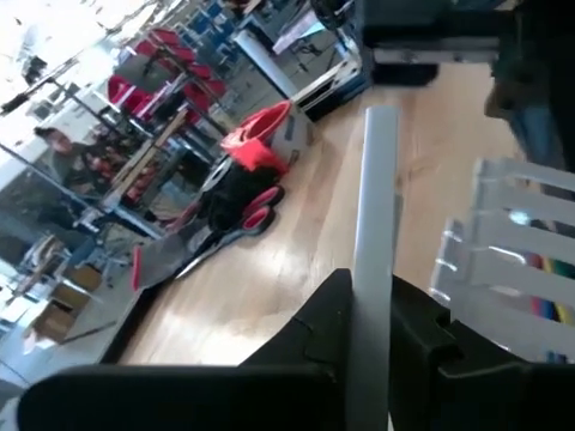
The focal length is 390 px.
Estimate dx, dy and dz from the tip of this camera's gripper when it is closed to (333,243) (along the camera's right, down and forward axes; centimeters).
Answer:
(1.9, 0.5, 23.2)

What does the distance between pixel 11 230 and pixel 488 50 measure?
400.5cm

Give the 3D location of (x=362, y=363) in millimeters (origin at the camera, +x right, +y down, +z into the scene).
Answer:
(15, 29, 74)

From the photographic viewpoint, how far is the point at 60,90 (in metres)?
3.52

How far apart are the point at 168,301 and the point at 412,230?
381 mm

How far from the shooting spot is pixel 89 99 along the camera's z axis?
138.84 inches

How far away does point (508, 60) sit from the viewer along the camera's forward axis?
136mm

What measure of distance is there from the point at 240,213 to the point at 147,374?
47.4 centimetres

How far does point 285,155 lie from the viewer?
0.52 metres

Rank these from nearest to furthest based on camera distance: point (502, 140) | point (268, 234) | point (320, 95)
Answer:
point (502, 140) < point (268, 234) < point (320, 95)

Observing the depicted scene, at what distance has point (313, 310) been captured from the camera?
7.7 centimetres

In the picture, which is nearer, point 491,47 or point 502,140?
point 491,47

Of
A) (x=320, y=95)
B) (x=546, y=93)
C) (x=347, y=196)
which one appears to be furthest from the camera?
(x=320, y=95)

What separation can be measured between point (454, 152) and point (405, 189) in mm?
49

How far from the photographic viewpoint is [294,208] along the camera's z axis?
17.49 inches

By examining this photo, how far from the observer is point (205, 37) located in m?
3.67

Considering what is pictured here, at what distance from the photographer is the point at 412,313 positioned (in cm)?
7.4

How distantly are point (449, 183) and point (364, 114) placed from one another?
8.90 inches

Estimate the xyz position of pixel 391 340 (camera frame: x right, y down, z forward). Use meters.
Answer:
(0.022, 0.026, 0.078)

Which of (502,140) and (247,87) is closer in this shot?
(502,140)

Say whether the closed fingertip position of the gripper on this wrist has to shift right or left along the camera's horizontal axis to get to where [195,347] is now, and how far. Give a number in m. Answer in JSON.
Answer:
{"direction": "left", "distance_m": 0.112}

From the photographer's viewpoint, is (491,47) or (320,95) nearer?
(491,47)

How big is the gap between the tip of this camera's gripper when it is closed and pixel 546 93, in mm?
97

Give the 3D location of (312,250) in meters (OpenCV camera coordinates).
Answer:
(0.024, 0.032, 0.358)

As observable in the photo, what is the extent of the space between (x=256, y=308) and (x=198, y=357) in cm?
7.8

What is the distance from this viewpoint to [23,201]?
343.8 centimetres

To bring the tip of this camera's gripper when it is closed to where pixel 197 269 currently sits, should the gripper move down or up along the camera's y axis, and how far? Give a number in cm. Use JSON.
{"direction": "down", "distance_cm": 5.4}
